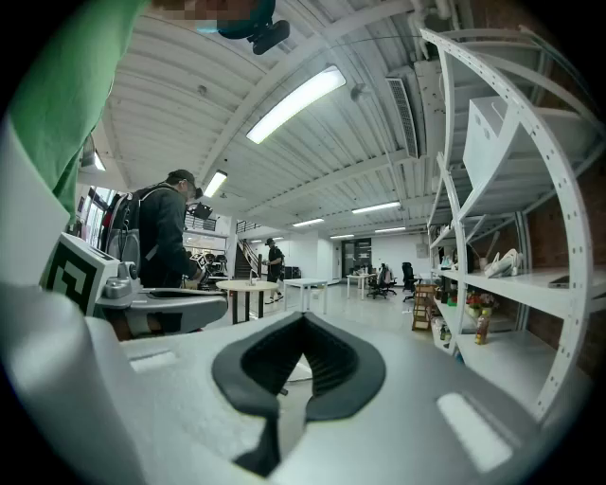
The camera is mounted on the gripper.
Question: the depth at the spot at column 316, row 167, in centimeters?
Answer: Around 253.3 centimeters.

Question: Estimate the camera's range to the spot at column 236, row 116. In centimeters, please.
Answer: The spot at column 236, row 116 sits about 134.9 centimeters away.

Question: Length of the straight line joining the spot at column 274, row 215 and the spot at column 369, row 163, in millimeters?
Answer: ~3623 millimeters

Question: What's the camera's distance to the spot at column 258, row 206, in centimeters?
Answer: About 425.7 centimeters.

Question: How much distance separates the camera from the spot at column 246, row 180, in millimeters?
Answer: Somewhere near 2924 millimeters.

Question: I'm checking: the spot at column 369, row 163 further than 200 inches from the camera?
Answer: no

